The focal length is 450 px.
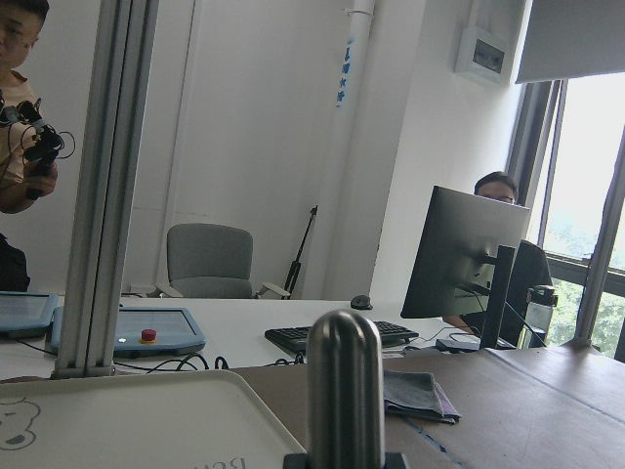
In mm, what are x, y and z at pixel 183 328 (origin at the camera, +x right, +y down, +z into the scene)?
(-299, 211, 1046)

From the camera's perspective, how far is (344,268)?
265.2 cm

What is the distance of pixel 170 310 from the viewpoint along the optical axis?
1141mm

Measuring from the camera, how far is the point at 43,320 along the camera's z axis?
0.943 m

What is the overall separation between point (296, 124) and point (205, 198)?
0.749 meters

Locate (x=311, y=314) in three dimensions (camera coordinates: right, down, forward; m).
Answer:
(-0.006, 0.244, 1.439)

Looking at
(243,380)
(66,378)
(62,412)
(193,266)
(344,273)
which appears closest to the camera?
(62,412)

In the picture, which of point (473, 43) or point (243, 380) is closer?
point (243, 380)

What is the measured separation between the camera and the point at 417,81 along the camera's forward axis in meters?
2.388

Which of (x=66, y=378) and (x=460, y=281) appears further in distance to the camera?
(x=460, y=281)

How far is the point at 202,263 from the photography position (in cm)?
214.6

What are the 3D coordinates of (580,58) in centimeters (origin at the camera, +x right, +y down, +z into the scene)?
(144.6, -96.8, 244.3)

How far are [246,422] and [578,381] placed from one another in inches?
28.75

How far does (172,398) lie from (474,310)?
935 mm

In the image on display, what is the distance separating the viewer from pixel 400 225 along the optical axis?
8.273 feet

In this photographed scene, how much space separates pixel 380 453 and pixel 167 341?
90.9 cm

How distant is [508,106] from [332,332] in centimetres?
308.1

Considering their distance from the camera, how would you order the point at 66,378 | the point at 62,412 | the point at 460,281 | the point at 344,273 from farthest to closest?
the point at 344,273 > the point at 460,281 > the point at 66,378 > the point at 62,412

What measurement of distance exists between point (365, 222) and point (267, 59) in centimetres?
114.0

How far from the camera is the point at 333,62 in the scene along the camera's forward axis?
2.932 meters

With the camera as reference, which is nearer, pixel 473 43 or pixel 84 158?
pixel 84 158

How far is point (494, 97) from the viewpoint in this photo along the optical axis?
9.006 feet

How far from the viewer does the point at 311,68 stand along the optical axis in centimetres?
285.9
